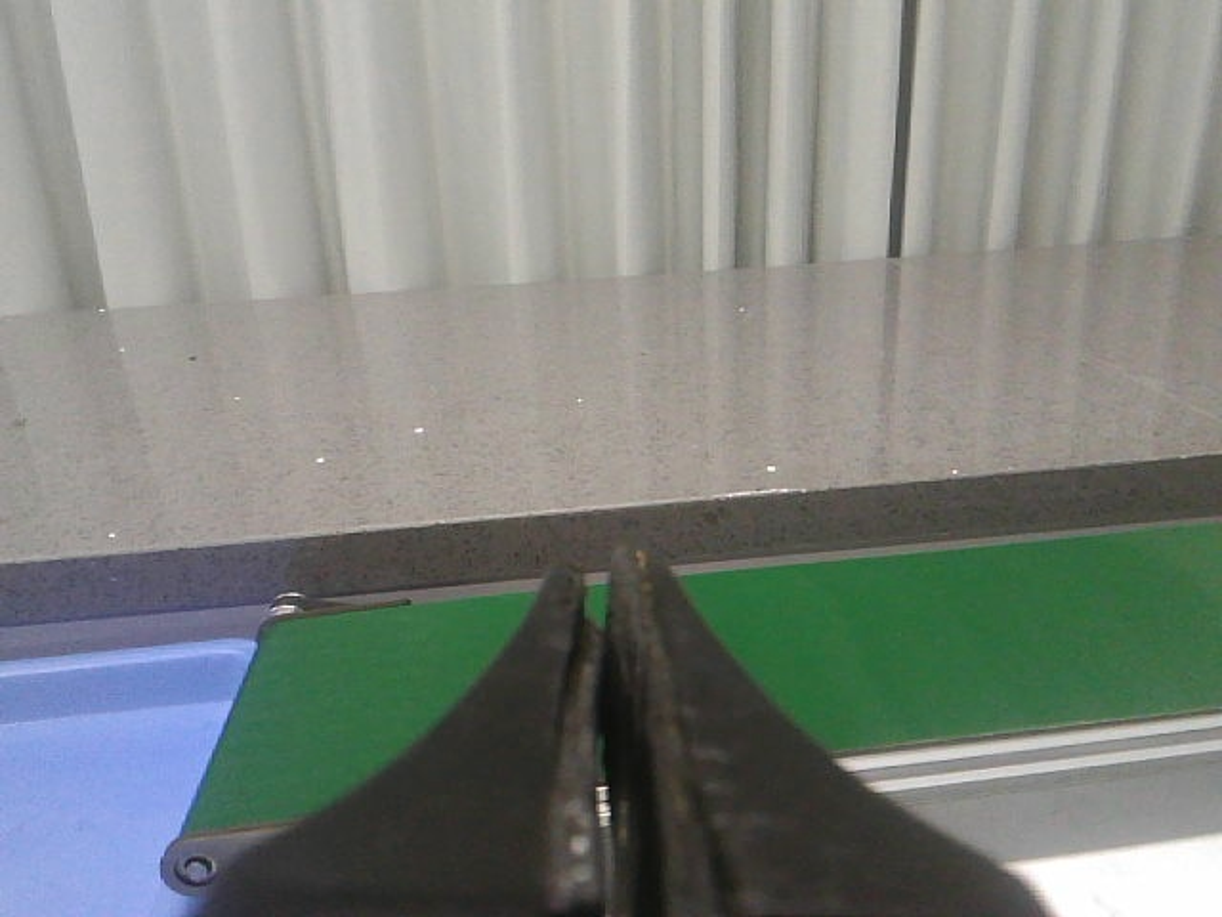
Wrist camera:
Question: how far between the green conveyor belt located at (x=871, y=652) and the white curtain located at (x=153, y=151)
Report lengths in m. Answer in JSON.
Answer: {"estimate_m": 0.981}

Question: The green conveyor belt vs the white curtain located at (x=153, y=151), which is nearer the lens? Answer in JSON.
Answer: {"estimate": "green conveyor belt"}

